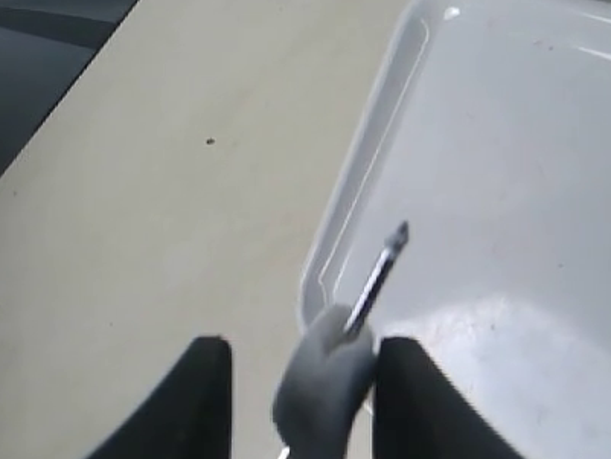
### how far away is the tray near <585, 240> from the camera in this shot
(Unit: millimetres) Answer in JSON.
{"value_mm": 273}

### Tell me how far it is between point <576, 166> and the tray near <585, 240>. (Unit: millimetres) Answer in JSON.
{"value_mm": 28}

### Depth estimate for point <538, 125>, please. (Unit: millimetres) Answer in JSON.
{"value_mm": 294}

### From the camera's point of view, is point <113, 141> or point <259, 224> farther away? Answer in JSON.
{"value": "point <113, 141>"}

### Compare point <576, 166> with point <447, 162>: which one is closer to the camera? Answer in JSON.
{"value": "point <576, 166>"}

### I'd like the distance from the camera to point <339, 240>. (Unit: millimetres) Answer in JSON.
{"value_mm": 383}

